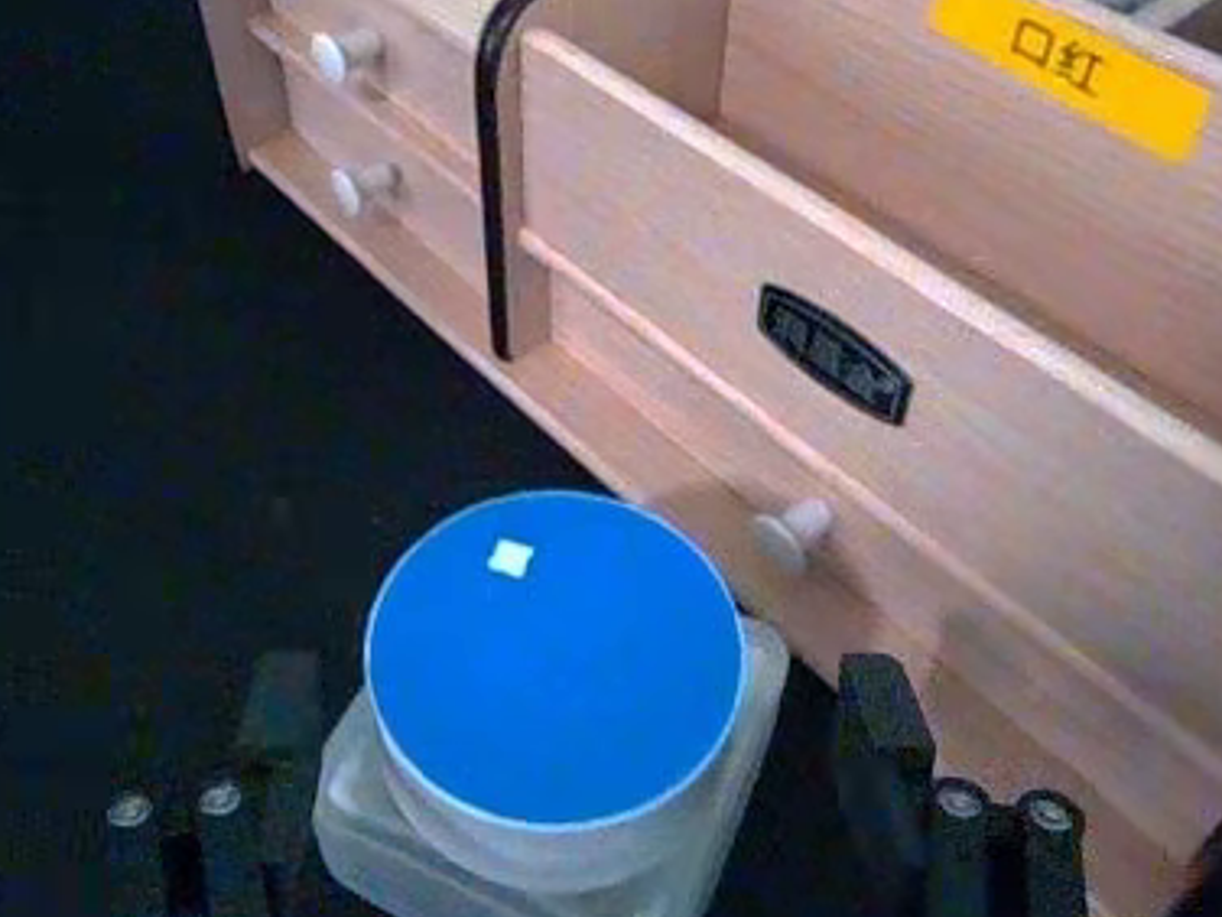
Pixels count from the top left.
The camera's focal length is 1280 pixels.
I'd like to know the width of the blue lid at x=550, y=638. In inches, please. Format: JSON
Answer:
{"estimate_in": 2.0}
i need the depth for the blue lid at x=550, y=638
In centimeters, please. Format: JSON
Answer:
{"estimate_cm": 18.1}
